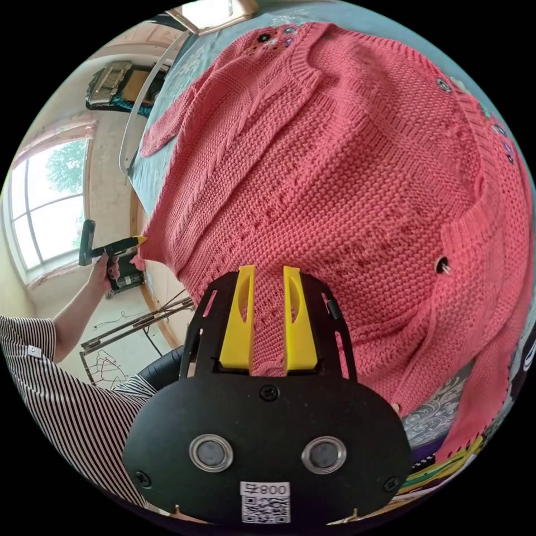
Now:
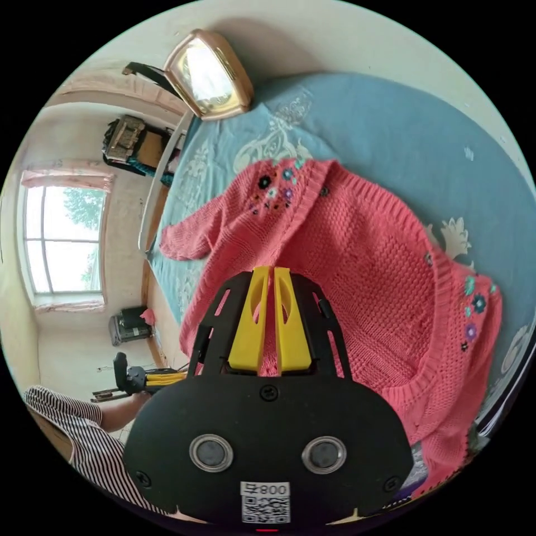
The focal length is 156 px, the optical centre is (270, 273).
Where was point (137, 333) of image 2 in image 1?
[129, 281]
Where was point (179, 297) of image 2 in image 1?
[156, 189]
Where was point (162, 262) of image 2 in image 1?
[142, 167]
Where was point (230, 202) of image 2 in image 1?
[226, 56]
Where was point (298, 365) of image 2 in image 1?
on the gripper
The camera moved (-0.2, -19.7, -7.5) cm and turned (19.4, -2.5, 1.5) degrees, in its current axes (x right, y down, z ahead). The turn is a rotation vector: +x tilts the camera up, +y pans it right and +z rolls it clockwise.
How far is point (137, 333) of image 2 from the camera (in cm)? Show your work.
Same point in image 1: (129, 281)
Lens distortion: too large to triangulate
Depth ≈ 275.3 cm
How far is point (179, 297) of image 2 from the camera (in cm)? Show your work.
Same point in image 1: (156, 189)
Lens distortion: too large to triangulate
Depth ≈ 53.4 cm
